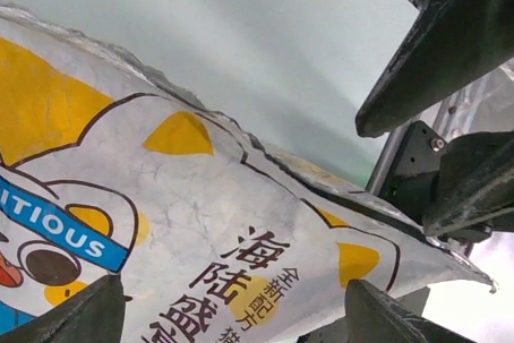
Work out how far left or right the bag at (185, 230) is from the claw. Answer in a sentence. Measured left/right from the fingertips, the bag at (185, 230) sits 0.018 m to the left.
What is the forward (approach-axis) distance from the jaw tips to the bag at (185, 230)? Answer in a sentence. Along the gripper's pointing direction, the bag at (185, 230) lies ahead of the fingertips by 0.040 m.
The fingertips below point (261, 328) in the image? No.
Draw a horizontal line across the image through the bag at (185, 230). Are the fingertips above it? No.
